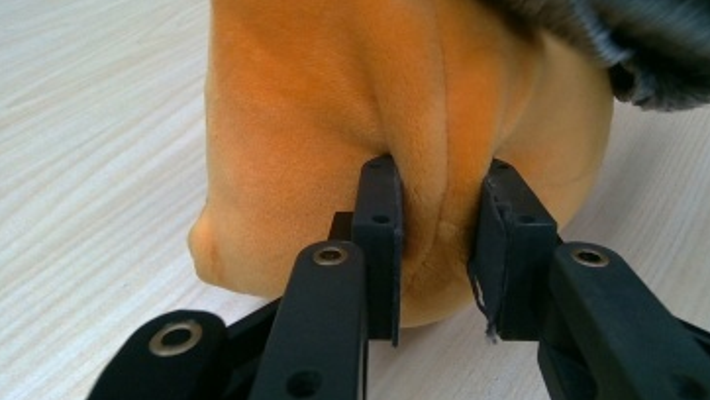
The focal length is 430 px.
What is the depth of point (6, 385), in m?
0.140
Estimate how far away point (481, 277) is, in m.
0.089
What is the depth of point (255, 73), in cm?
9.3
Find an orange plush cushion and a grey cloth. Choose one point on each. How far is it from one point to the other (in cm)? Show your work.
Orange plush cushion: pixel (373, 63), depth ≈ 8.7 cm
Grey cloth: pixel (685, 8), depth ≈ 8.8 cm
Gap in the image plane ≈ 6.6 cm
Depth gap = 8.8 - 8.7 = 0.1 cm
Distance = √(gap in the image plane² + depth gap²) = √(6.6² + 0.1²) = 6.6 cm
